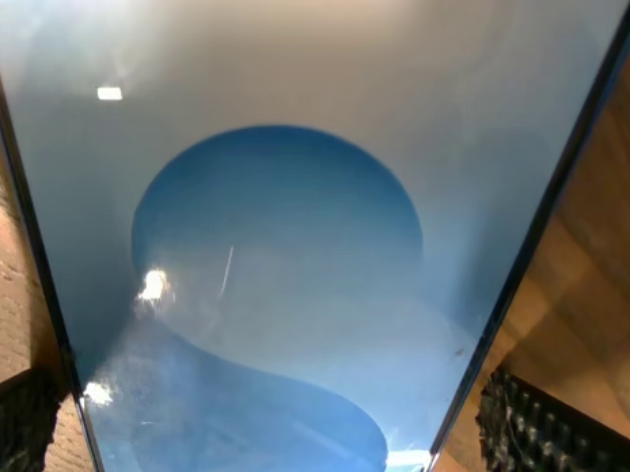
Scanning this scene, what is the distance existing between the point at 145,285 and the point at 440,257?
4.6 centimetres

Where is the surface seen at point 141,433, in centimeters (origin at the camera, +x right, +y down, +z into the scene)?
(-3.6, 4.1, 8.8)

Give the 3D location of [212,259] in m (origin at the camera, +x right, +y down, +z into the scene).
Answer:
(-0.016, 0.004, 0.066)

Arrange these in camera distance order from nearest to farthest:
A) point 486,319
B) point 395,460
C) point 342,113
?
point 342,113, point 486,319, point 395,460

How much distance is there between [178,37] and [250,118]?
1.2 centimetres

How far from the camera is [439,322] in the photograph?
0.247 feet

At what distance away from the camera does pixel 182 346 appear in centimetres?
7.5

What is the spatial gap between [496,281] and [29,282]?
8.0 cm

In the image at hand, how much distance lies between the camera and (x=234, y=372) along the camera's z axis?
0.260 ft

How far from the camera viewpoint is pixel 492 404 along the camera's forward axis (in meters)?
0.096

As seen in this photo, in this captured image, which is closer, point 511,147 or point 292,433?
point 511,147

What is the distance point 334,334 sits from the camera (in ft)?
0.248

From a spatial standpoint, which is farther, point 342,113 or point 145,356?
point 145,356

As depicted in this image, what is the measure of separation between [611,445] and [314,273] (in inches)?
1.95

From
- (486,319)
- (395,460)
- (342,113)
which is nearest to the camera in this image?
(342,113)

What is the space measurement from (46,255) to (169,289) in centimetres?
1.9

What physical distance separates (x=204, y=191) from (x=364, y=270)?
2.7 cm

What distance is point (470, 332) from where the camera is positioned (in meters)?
0.077

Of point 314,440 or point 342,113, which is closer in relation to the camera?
point 342,113

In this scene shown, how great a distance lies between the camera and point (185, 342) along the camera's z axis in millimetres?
75

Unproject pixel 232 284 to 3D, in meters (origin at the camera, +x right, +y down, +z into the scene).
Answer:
(-0.013, 0.008, 0.069)

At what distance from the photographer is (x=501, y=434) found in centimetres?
9.1

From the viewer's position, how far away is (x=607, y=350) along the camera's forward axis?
9.4cm
